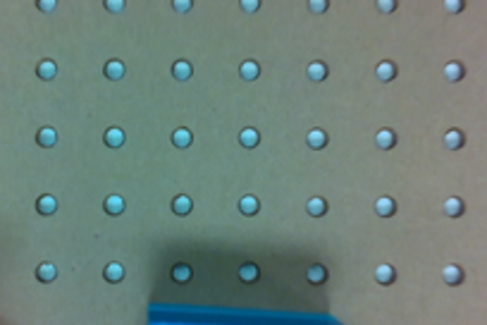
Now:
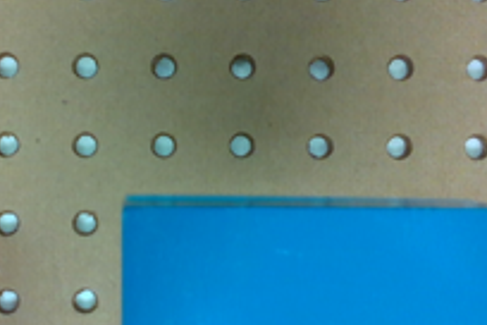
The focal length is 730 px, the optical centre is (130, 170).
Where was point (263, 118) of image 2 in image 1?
[268, 249]
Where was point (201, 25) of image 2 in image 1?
[214, 170]
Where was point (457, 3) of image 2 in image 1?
[434, 151]
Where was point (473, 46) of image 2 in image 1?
[449, 188]
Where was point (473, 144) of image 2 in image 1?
[450, 271]
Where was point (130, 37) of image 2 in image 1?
[152, 180]
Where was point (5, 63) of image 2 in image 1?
[45, 201]
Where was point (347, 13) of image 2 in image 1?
[339, 159]
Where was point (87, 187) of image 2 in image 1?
[115, 309]
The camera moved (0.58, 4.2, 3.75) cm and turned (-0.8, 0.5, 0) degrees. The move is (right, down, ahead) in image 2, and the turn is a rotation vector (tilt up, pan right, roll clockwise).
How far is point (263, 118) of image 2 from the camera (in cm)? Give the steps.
Match in image 1: (268, 249)
Lens distortion: small
With the camera's turn undone = (268, 249) rotated by (0.8, -0.5, 0) degrees = (261, 239)
Parallax in y = 239 - 118 = 121 px
Pixels from centre = 239 - 170 = 69 px
Depth = (focal length * move down - pixels from centre * move ahead) / parallax = (730 * 4.2 - 69 * 3.75) / 121 = (3066 - 258.75) / 121 = 2807.25 / 121 = 23.2 cm
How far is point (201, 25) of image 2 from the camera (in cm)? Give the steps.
Match in image 1: (214, 170)
Lens distortion: small
With the camera's turn undone = (214, 170) rotated by (0.8, -0.5, 0) degrees = (208, 160)
Parallax in y = 160 - 25 = 135 px
Pixels from centre = 160 - 170 = -10 px
Depth = (focal length * move down - pixels from centre * move ahead) / parallax = (730 * 4.2 - (-10) * 3.75) / 135 = (3066 - (-37.5)) / 135 = 3103.5 / 135 = 23.0 cm
